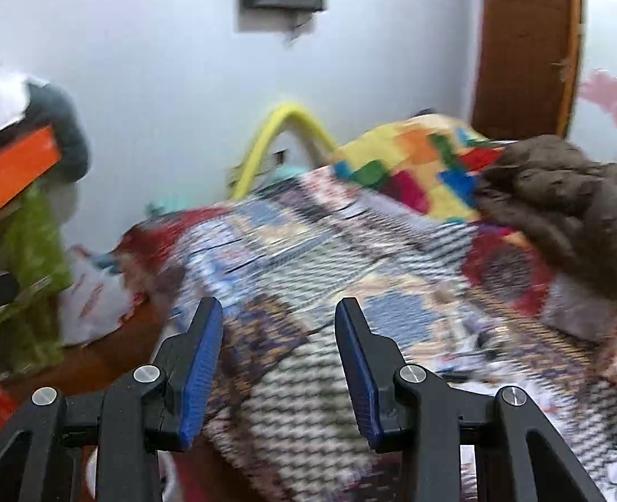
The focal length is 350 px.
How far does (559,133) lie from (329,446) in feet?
7.346

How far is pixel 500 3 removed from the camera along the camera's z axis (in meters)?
1.964

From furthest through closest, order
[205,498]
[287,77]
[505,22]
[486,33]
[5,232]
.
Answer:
[486,33]
[505,22]
[287,77]
[205,498]
[5,232]

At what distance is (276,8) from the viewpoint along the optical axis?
3.721 ft

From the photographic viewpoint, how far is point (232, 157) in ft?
4.705

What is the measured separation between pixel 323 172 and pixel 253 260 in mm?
476

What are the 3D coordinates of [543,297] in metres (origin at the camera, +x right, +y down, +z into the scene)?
(0.459, 0.099, 0.562)

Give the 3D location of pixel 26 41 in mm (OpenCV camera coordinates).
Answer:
(-868, -640, 660)

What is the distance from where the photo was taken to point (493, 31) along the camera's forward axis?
2144 mm

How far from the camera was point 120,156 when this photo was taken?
1.103 m

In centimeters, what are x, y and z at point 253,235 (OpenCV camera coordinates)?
(-10.5, -2.9, 65.9)

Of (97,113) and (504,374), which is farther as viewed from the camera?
(97,113)

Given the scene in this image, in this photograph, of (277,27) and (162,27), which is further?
(277,27)

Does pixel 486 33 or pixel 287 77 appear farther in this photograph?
pixel 486 33

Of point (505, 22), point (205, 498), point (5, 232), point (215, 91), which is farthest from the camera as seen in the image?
point (505, 22)

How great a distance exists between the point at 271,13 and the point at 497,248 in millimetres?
1241

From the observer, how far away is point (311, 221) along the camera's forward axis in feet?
2.499

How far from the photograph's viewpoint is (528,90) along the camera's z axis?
7.136ft

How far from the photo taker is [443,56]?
7.095 feet

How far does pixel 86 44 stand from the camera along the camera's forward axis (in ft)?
2.666

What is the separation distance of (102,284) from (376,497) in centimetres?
97.1

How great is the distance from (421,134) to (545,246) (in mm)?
541

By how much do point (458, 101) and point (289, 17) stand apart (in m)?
1.962
